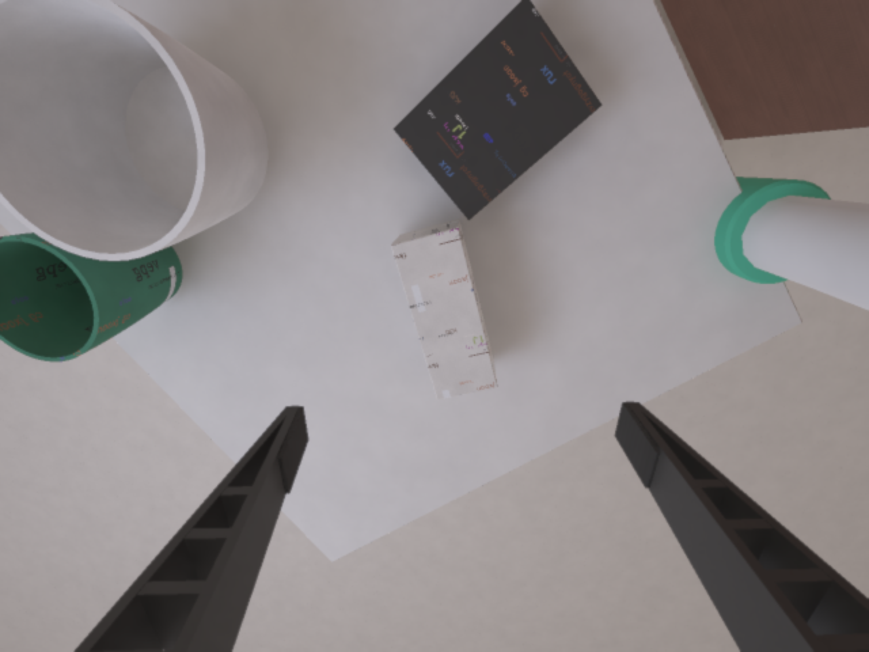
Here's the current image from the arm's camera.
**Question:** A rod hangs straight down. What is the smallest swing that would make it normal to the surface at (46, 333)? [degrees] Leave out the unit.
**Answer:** 87

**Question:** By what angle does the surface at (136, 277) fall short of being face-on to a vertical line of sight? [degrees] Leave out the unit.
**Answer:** 85

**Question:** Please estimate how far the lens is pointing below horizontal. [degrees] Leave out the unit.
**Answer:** 69

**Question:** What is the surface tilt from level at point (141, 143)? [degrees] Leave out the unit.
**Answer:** 0

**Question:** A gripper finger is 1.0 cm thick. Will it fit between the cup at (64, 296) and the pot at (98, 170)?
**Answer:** No.

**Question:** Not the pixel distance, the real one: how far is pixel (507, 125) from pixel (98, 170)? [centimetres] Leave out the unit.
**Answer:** 34.6

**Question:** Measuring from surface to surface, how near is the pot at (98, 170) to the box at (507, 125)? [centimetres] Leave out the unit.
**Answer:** 11.5

